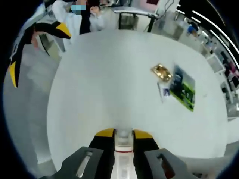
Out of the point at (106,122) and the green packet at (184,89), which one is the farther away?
The green packet at (184,89) is further away.
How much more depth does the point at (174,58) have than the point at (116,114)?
Something like 12 cm.
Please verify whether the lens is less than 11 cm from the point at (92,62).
No.
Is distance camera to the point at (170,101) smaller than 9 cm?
No.
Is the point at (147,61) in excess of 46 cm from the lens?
No.
